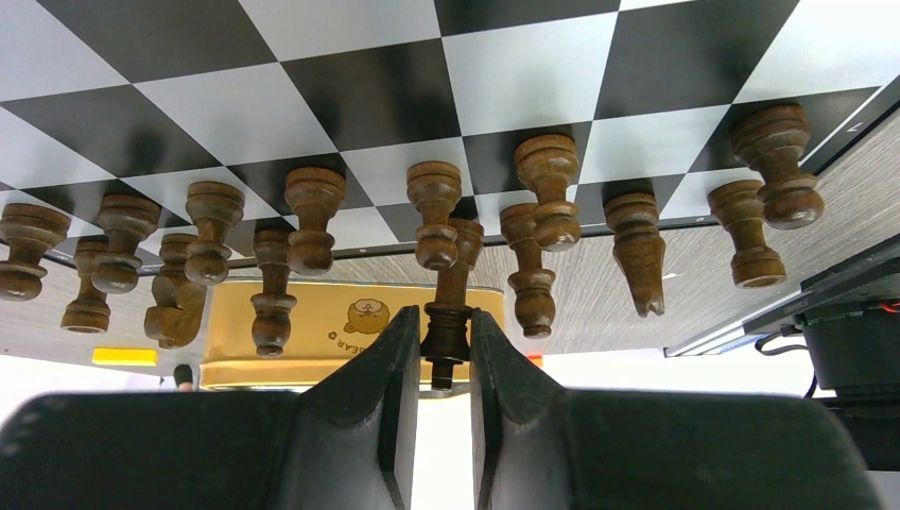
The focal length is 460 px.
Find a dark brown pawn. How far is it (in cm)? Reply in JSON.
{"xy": [769, 137], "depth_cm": 10.7}
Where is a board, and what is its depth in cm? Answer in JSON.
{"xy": [163, 96], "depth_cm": 9.6}
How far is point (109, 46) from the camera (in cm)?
8.3
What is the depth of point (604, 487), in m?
0.030
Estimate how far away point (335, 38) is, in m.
0.083
